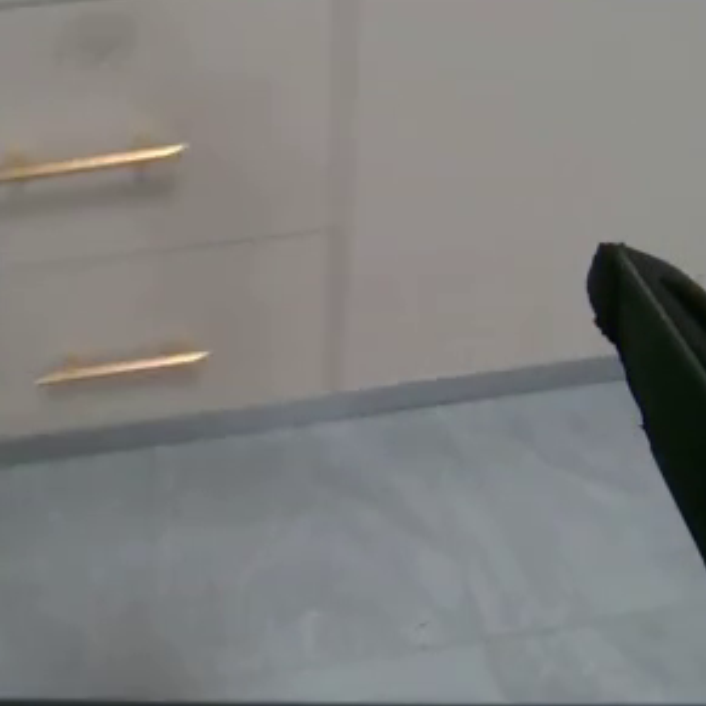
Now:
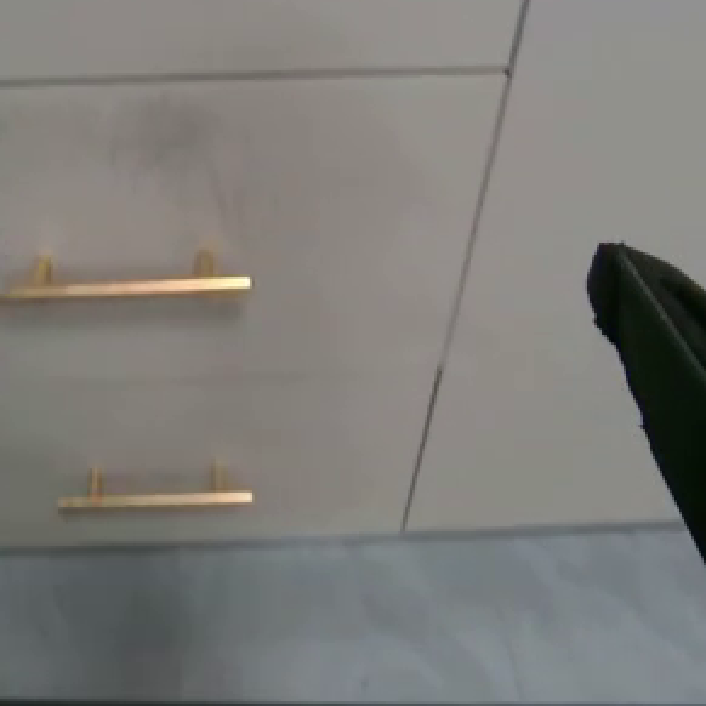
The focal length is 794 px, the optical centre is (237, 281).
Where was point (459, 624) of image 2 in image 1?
[383, 465]
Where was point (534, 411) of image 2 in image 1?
[418, 270]
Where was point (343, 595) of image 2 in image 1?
[286, 455]
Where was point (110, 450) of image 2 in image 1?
[80, 331]
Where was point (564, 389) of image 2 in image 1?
[437, 247]
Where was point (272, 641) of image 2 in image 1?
[231, 495]
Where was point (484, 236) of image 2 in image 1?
[348, 111]
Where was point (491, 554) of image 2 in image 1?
[406, 411]
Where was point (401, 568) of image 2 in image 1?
[333, 430]
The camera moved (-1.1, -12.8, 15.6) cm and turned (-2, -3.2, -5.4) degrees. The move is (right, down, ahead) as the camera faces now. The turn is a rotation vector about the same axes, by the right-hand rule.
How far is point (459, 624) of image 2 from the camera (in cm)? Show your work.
Match in image 1: (383, 465)
Lens distortion: small
Without the rotation = (383, 465) rotated by (2, 3.2, 5.4) degrees = (411, 453)
Disparity in y = 453 - 624 = -171 px
Pixels from centre = 453 - 281 = 172 px
Depth = (focal length × move down - pixels from centre × move ahead) / disparity = (794 × (-12.8) - 172 × 15.6) / (-171) = (-10163.2 - 2683.2) / (-171) = -12846.4 / (-171) = 75.1 cm
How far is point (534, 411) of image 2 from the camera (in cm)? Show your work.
Match in image 1: (418, 270)
Lens distortion: small
Without the rotation = (418, 270) rotated by (2, 3.2, 5.4) degrees = (467, 261)
Disparity in y = 261 - 411 = -150 px
Pixels from centre = 261 - 281 = -20 px
Depth = (focal length × move down - pixels from centre × move ahead) / disparity = (794 × (-12.8) - (-20) × 15.6) / (-150) = (-10163.2 - (-312)) / (-150) = -9851.2 / (-150) = 65.7 cm
